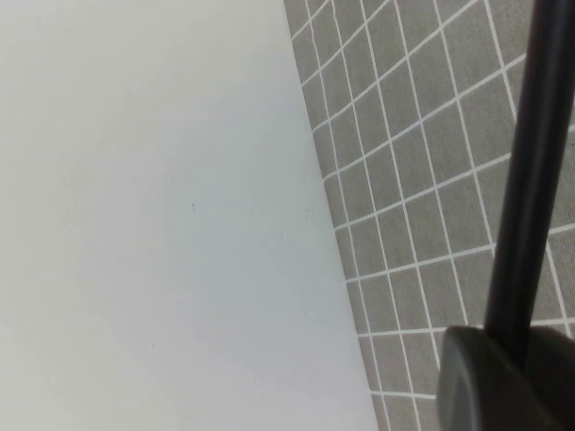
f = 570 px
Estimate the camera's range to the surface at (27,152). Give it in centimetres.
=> 47.0 centimetres
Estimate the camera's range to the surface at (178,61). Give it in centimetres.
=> 54.9 centimetres
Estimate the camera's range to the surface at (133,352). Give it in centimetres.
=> 46.1 centimetres
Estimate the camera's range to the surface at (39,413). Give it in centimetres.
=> 42.7 centimetres
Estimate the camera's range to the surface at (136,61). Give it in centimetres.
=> 52.8 centimetres
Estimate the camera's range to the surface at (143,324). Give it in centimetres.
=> 47.0 centimetres
